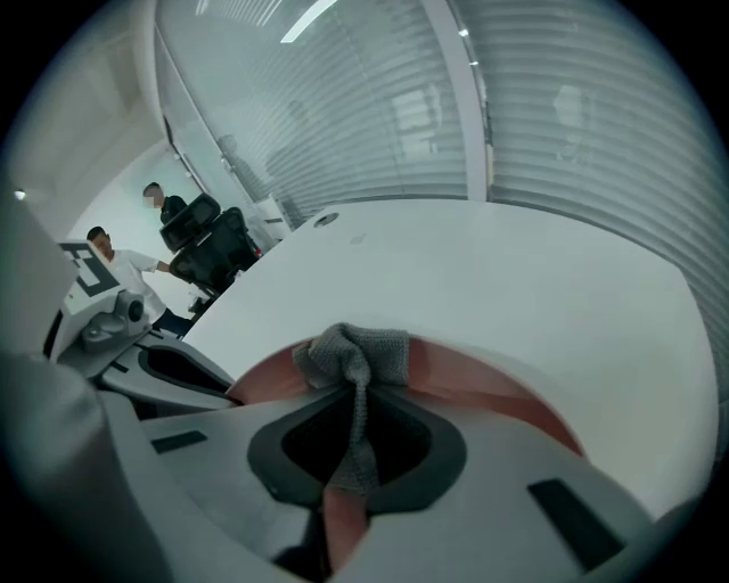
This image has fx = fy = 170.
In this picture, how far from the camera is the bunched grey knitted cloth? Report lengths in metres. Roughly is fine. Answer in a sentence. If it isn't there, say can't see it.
The camera is 0.11 m from the bunched grey knitted cloth.

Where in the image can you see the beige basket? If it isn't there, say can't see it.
can't see it

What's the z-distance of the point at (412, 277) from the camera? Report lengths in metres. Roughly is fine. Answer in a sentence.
The camera is 0.18 m from the point at (412, 277).

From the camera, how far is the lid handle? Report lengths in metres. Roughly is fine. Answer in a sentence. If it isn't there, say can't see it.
can't see it

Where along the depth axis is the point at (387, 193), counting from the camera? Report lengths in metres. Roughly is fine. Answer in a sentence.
It's roughly 0.37 m from the lens.

